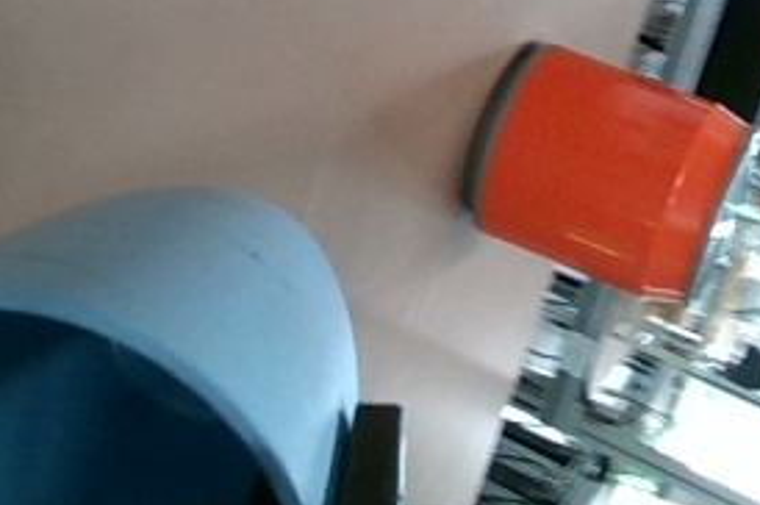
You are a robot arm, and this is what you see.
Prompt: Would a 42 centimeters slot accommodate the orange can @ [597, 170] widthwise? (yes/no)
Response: Yes

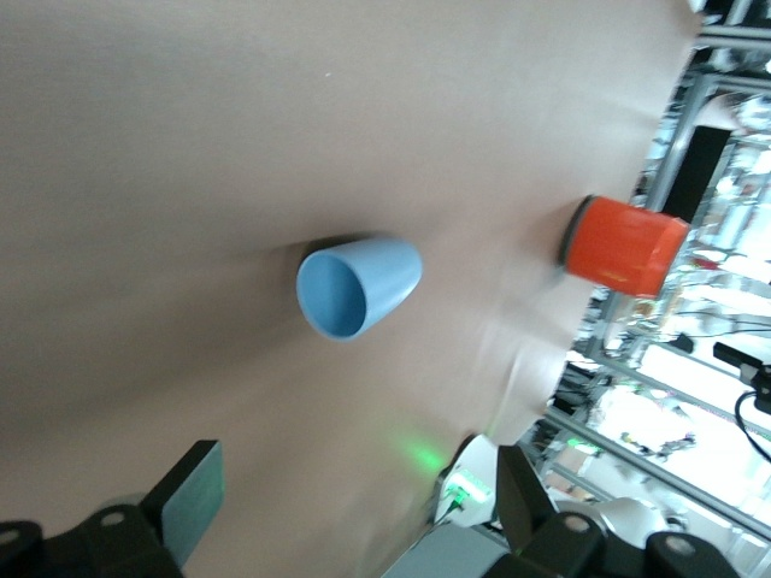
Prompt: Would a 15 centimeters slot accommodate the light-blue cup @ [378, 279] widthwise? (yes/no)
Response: Yes

